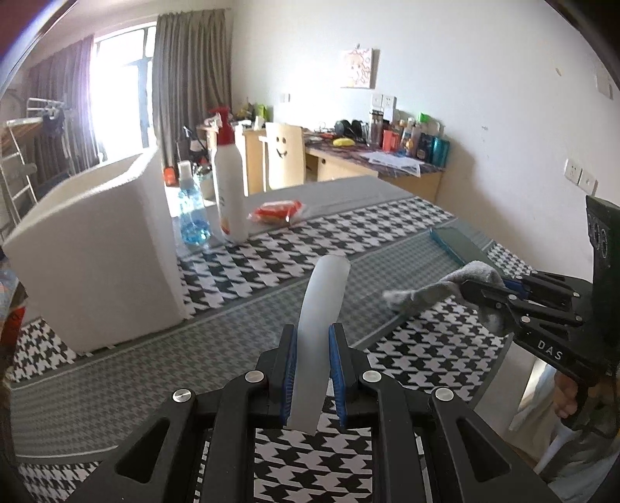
What's the range from the camera to the surface at 434,207, in meters? Answer in JSON. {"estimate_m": 0.514}
What is the depth value of the surface at 434,145, in meters? Answer in JSON. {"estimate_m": 0.939}
Does the surface at 156,179 lie farther from the camera than the surface at 372,192? Answer in JSON. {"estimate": false}
is the surface at 344,278 behind the surface at 316,103 depth-wise
Answer in JSON. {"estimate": false}
I'd like the distance from the camera to the surface at 344,371. Answer in meters. Answer in JSON. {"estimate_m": 0.084}
